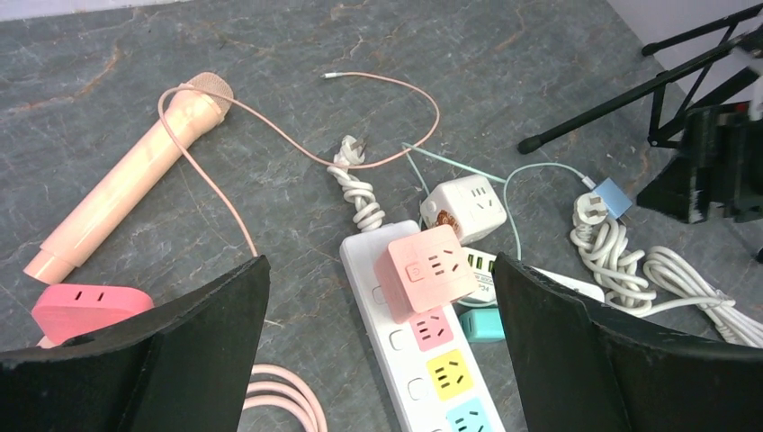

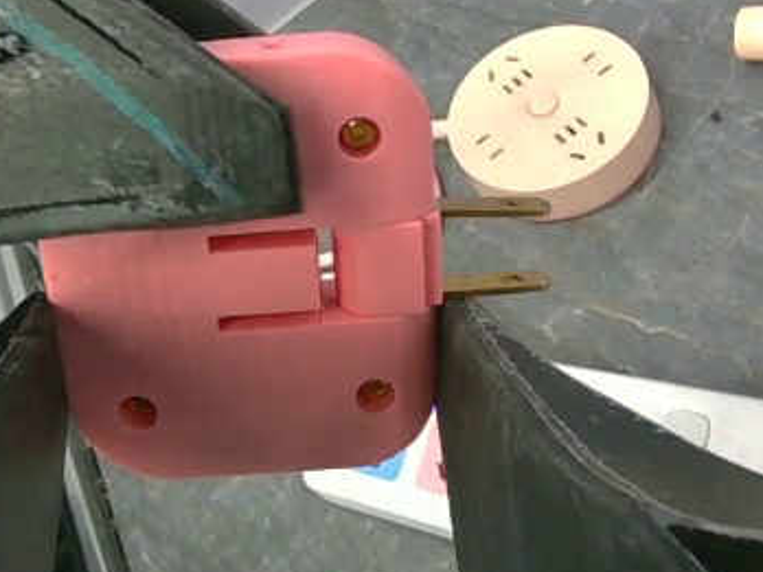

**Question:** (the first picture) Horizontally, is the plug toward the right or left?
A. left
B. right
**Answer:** B

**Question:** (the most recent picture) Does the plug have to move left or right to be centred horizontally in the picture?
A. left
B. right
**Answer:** B

